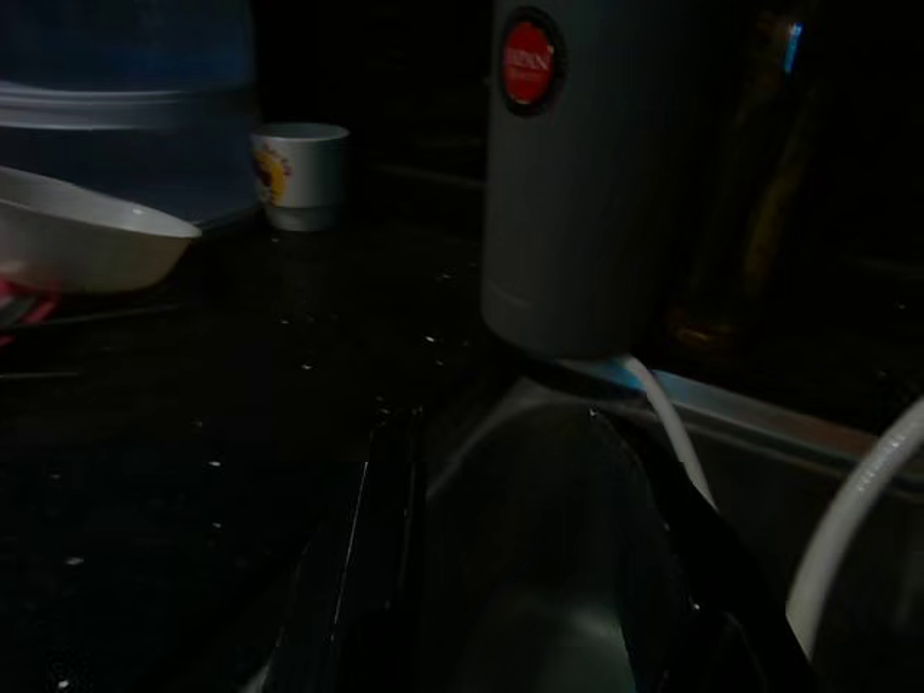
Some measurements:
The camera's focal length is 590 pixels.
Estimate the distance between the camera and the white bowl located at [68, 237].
About 32.1 cm

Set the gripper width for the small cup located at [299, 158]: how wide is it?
About 7.3 cm

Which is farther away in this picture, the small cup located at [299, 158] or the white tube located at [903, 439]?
The small cup

